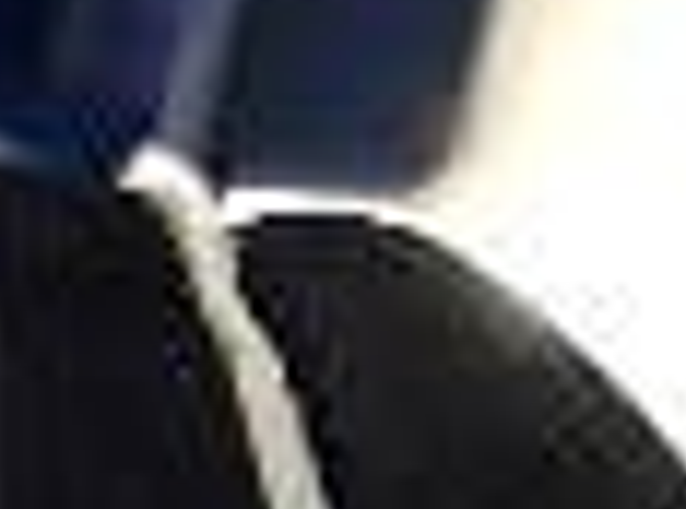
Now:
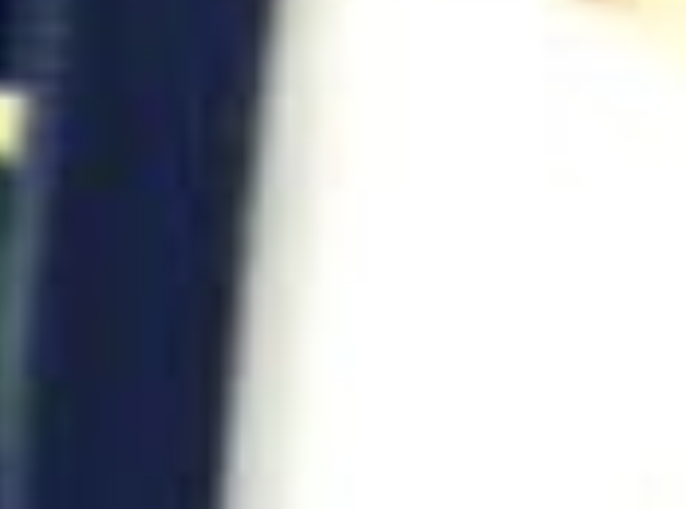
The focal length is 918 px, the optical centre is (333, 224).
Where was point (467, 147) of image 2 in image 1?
out of view
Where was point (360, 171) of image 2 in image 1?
out of view
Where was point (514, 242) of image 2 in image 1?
out of view
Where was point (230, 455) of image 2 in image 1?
out of view
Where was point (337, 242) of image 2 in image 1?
out of view
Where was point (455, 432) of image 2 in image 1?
out of view
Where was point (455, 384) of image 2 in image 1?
out of view
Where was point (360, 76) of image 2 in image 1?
out of view
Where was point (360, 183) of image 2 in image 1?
out of view
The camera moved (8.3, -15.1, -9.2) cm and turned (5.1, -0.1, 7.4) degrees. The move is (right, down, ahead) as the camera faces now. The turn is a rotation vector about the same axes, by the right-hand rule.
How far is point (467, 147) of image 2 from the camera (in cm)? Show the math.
Match in image 1: out of view, so can't triangulate
Depth ≈ 26.4 cm
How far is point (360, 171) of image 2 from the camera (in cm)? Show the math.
Match in image 1: out of view, so can't triangulate
Depth ≈ 29.1 cm
